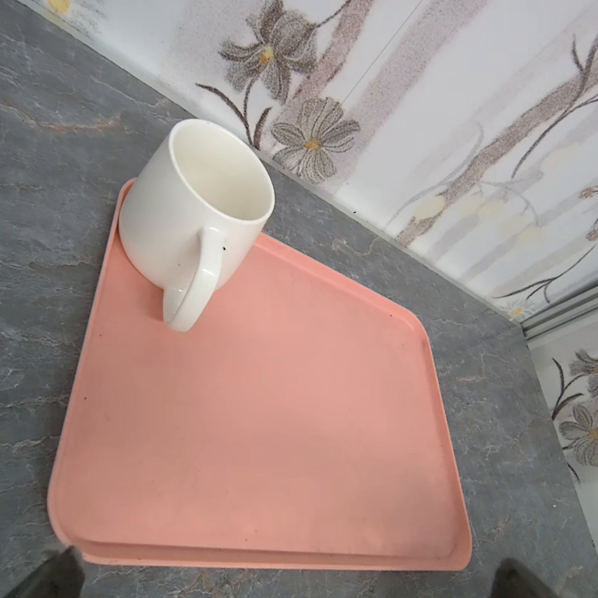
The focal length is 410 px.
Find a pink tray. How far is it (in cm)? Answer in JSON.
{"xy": [256, 444], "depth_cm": 30.9}
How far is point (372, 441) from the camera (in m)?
0.390
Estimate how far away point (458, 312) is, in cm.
63.4
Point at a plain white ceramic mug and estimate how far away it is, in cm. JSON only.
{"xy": [199, 203], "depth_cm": 25.0}
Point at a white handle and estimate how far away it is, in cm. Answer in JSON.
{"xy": [182, 301], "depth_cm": 26.3}
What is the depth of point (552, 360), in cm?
80.0
